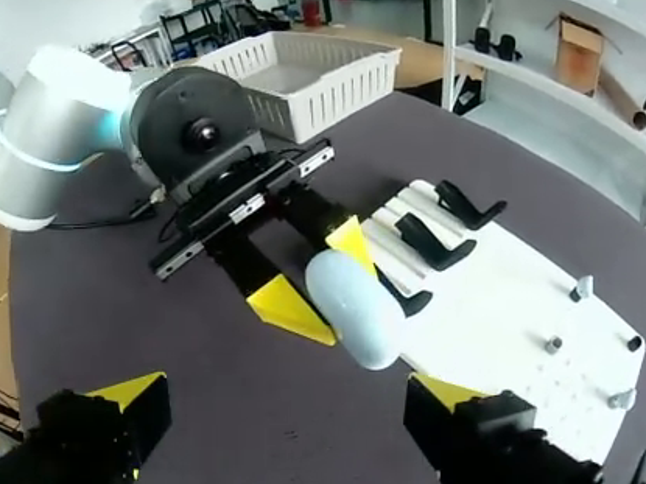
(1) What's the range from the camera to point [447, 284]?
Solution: 9.8 in
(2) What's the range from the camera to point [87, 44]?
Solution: 111.5 in
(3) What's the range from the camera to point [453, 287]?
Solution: 9.7 in
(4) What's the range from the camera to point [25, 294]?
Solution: 11.9 in
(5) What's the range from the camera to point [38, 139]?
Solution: 7.2 in
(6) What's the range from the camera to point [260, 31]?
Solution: 92.5 in
